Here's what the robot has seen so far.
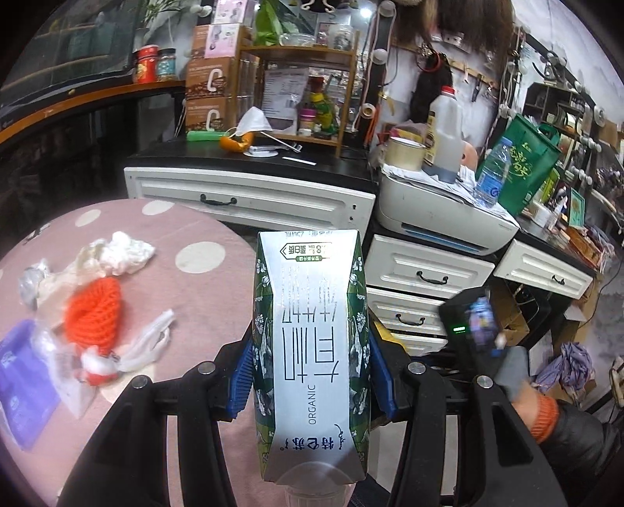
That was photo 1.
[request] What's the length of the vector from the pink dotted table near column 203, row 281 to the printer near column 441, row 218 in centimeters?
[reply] 51.7
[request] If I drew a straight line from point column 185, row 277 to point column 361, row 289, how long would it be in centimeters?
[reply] 25.1
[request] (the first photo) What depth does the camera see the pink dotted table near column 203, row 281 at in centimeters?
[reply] 26.9
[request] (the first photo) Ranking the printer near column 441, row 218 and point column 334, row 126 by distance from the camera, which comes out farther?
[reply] point column 334, row 126
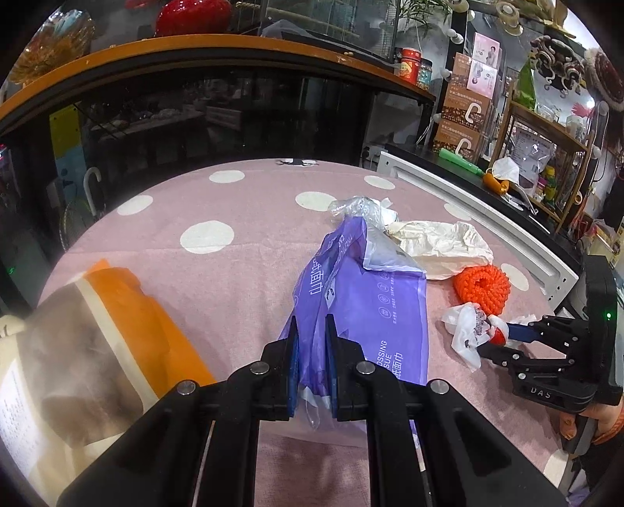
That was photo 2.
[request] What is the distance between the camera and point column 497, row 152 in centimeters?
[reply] 57.4
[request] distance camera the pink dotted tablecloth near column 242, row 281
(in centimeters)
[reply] 23.2
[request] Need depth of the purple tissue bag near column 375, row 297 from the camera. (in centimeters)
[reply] 15.1
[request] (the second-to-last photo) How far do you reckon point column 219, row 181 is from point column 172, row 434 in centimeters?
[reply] 56.3
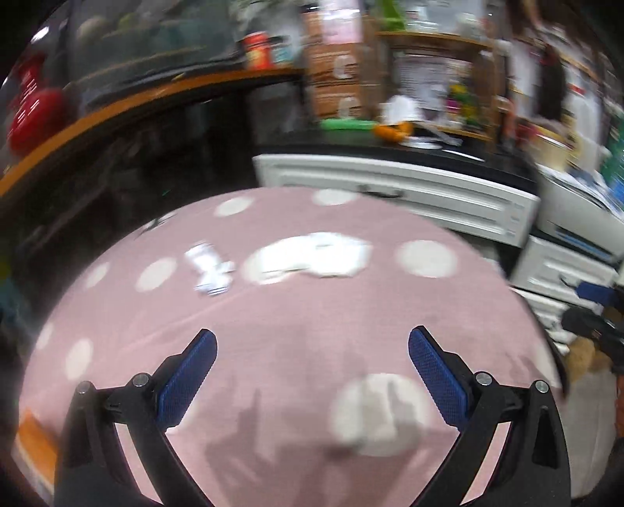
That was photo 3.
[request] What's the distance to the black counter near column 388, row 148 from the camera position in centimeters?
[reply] 50.4
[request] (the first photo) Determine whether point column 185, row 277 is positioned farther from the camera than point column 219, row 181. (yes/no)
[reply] no
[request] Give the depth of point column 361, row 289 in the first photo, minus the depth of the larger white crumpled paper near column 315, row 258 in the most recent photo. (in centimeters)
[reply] -18.4
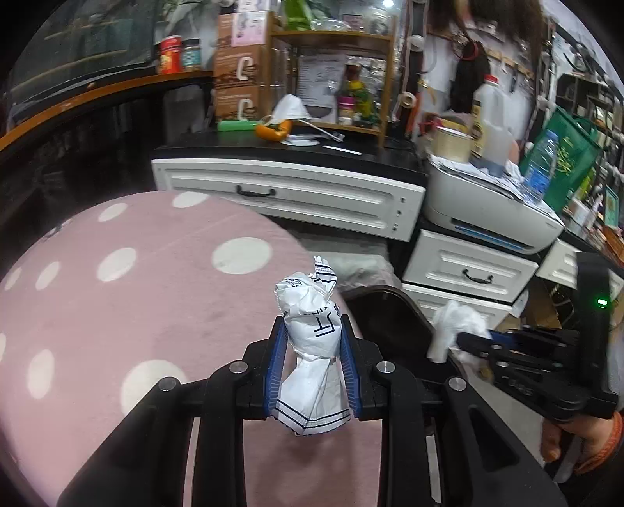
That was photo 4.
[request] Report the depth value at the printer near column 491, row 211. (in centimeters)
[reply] 41.5
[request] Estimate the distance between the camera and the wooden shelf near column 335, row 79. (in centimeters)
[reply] 52.8
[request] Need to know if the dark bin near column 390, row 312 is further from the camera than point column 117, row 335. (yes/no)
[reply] yes
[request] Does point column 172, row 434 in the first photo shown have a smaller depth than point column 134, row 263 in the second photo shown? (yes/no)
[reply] yes
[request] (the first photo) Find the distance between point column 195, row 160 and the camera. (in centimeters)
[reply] 55.0
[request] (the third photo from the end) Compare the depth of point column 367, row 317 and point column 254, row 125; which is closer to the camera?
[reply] point column 367, row 317
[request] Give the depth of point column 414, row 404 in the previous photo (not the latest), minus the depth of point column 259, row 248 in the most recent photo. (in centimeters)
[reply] -14.3
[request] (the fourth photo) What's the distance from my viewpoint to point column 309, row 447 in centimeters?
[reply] 13.0
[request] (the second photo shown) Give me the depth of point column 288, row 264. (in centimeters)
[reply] 26.0
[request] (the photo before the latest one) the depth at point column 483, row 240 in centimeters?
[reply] 58.3
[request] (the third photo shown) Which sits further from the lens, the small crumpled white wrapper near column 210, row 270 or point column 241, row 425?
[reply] small crumpled white wrapper near column 210, row 270
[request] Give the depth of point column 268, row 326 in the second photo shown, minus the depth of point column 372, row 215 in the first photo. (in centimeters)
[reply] -40.1
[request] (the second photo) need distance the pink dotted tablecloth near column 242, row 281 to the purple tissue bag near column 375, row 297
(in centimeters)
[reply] 13.7
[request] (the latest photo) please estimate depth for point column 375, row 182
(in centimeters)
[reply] 48.5
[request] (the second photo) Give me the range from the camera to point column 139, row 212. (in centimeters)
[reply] 30.5
